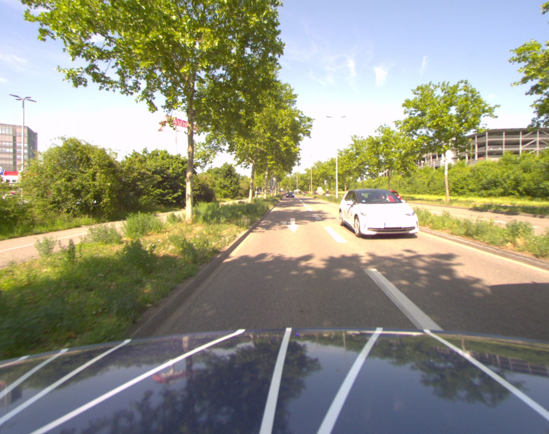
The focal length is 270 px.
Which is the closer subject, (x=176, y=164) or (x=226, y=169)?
(x=176, y=164)

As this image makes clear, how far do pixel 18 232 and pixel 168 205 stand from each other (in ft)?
43.1

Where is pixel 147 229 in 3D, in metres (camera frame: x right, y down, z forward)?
(-4.30, 0.39, 9.49)

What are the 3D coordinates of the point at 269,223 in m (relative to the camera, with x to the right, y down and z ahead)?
(-0.23, 0.31, 13.59)

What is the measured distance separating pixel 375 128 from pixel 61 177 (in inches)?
1470

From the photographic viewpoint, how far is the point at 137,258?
4.68 metres

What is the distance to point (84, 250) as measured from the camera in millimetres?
7504

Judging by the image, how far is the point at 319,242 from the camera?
834 cm

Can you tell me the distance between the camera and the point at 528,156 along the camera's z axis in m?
32.0

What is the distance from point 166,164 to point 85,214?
31.6ft

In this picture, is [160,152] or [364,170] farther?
[364,170]

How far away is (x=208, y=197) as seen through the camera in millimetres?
34357

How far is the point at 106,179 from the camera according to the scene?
1356 centimetres

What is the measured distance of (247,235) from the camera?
32.3 ft

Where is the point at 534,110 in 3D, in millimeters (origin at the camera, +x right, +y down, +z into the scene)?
(13752, -5615, 12976)

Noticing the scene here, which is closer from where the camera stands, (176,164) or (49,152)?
(49,152)

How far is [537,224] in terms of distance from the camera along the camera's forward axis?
1074 cm

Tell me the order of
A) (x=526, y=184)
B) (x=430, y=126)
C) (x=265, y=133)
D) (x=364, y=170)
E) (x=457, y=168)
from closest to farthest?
(x=265, y=133) < (x=430, y=126) < (x=526, y=184) < (x=457, y=168) < (x=364, y=170)

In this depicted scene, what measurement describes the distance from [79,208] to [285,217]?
34.5ft

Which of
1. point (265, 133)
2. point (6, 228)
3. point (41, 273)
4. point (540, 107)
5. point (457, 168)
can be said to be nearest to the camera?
point (41, 273)

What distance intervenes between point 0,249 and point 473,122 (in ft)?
94.5

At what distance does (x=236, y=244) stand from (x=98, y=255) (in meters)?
3.45

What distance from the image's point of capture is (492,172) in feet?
104
